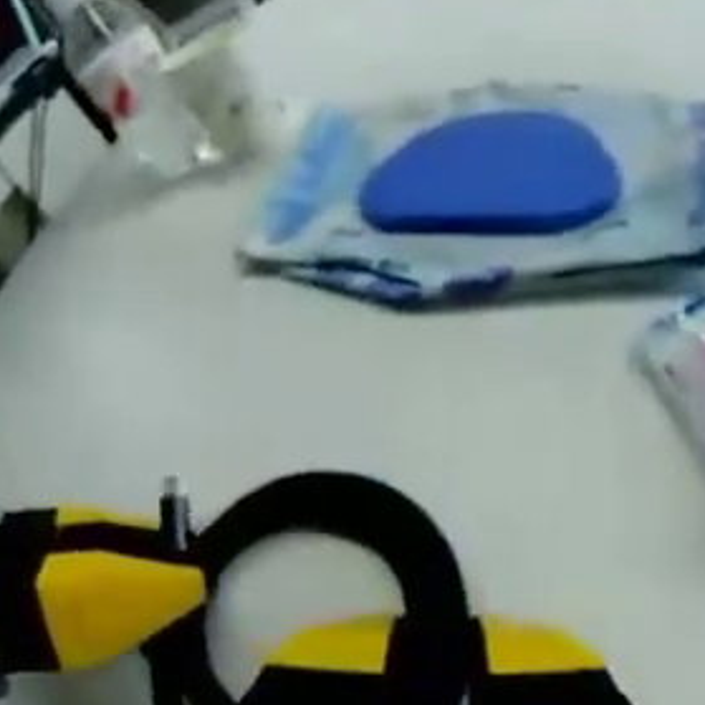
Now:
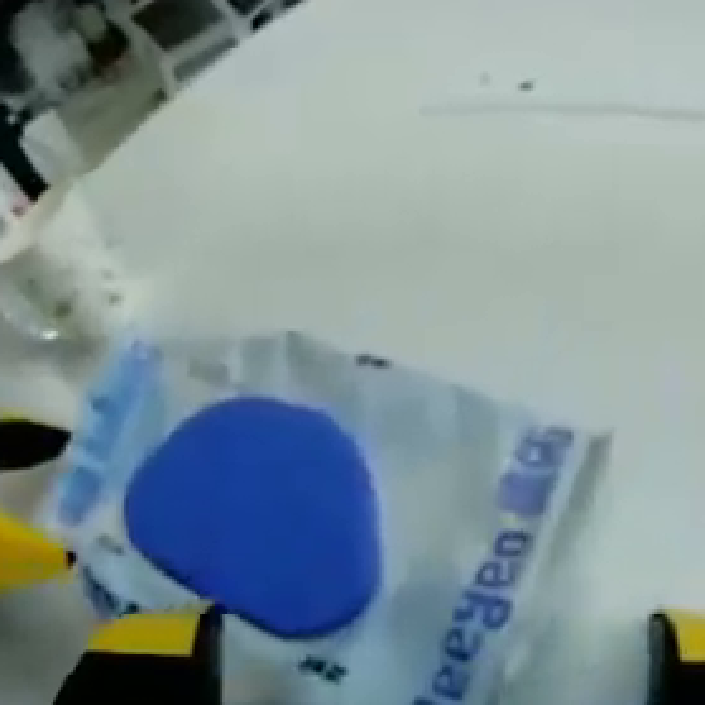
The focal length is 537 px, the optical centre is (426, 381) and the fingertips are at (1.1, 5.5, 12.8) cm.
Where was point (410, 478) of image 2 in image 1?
[624, 132]
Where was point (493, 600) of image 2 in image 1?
out of view
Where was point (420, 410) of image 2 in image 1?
[618, 104]
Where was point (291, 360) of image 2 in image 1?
[496, 95]
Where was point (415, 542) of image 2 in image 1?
[642, 159]
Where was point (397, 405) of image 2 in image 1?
[598, 105]
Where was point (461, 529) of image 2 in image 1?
[672, 148]
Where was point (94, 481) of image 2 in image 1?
[308, 208]
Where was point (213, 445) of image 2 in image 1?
[441, 146]
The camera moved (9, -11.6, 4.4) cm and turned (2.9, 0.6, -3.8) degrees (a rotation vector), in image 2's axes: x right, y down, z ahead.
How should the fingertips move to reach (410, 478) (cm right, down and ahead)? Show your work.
In image 1: (624, 132)
Lens distortion: too large to triangulate
Depth ≈ 15.3 cm
Right of the camera = (x − centre x) × depth ÷ focal length = (410 − 426) × 15.3 ÷ 537 = -0.5 cm
Down from the camera = (y − centre y) × depth ÷ focal length = (478 − 381) × 15.3 ÷ 537 = 2.8 cm
Offset = (right, down, depth) − fingertips = (-0.5, 2.8, 15.3) − (1.1, 5.5, 12.8) = (-1.6, -2.7, 2.5) cm
Between the fingers? no
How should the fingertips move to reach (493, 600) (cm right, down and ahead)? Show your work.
In image 1: out of view, so can't triangulate
Depth ≈ 11.8 cm
Right of the camera ≈ 1.6 cm
Down from the camera ≈ 5.1 cm
Offset = (right, down, depth) − fingertips = (1.6, 5.1, 11.8) − (1.1, 5.5, 12.8) = (0.5, -0.4, -1.0) cm
Between the fingers? yes
